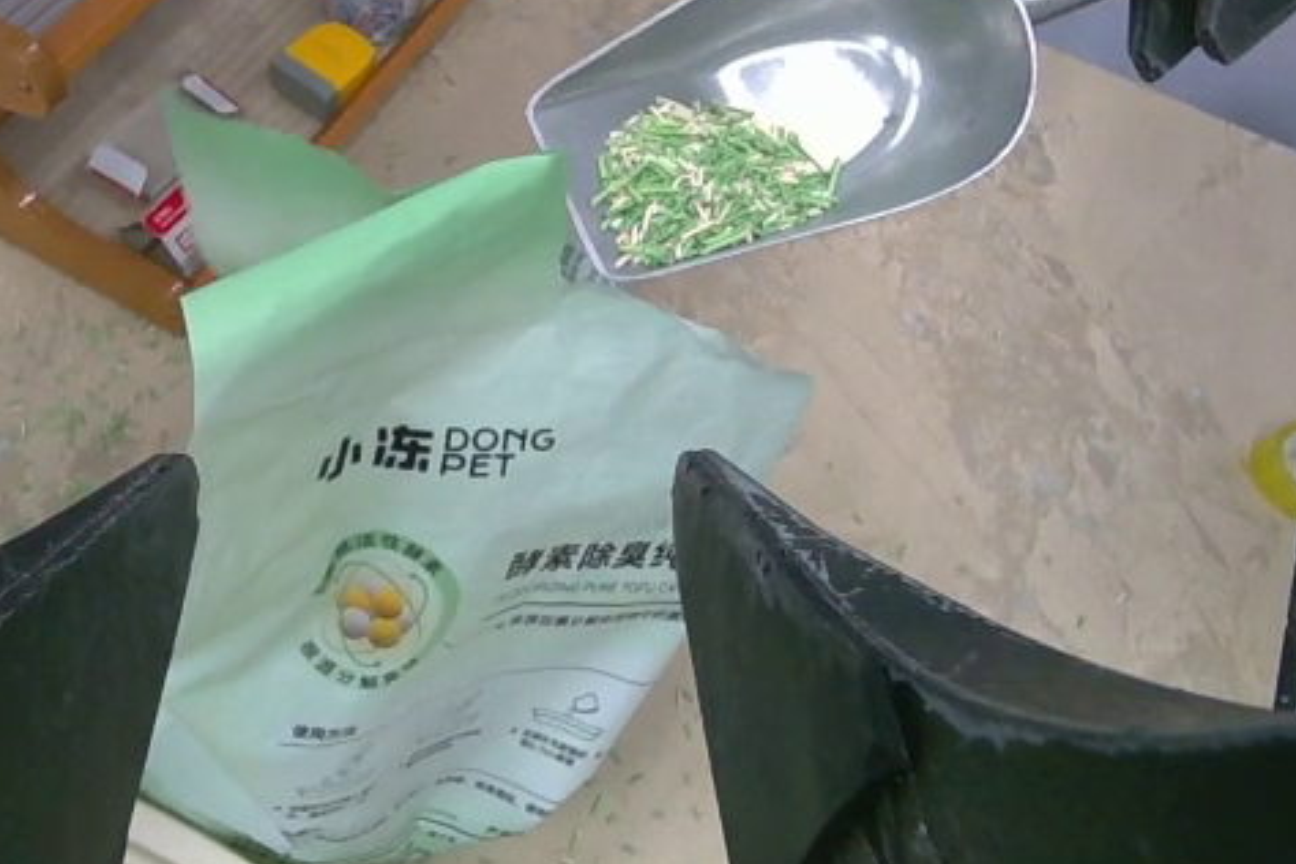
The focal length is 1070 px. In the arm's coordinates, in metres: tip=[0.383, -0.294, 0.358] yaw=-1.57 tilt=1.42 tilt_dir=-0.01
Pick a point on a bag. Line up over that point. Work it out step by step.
Bag: at (444, 430)
Where the gripper would land: (437, 788)
Offset right in the image ≈ 0.000 m
Offset up in the image ≈ 0.065 m
Image right, in the arm's axes = (cos(yaw), sin(yaw)) = (cos(-1.57), sin(-1.57)) = (0.001, -1.000)
Image up, in the arm's axes = (-sin(yaw), cos(yaw)) = (1.000, 0.001)
Move = offset right · image right + offset up · image up = 0.000 · (0.001, -1.000) + 0.065 · (1.000, 0.001) = (0.065, 0.000) m
Target = tip + move = (0.383, -0.294) + (0.065, 0.000) = (0.448, -0.294) m
Distance to move = √(0.065² + 0.000²) = 0.065 m
Lined up before the move (within 0.02 m)? 0.065 ≥ 0.02, so no
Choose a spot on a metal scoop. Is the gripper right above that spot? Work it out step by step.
Metal scoop: at (889, 1)
Where the gripper would land: (437, 788)
Offset right in the image ≈ 0.122 m
Offset up in the image ≈ 0.170 m
Image right, in the arm's axes = (cos(yaw), sin(yaw)) = (cos(-1.57), sin(-1.57)) = (0.001, -1.000)
Image up, in the arm's axes = (-sin(yaw), cos(yaw)) = (1.000, 0.001)
Move = offset right · image right + offset up · image up = 0.122 · (0.001, -1.000) + 0.170 · (1.000, 0.001) = (0.170, -0.122) m
Target = tip + move = (0.383, -0.294) + (0.170, -0.122) = (0.553, -0.416) m
Distance to move = √(0.170² + (-0.122)²) = 0.209 m
Lined up (within 0.02 m)? 0.209 ≥ 0.02, so no
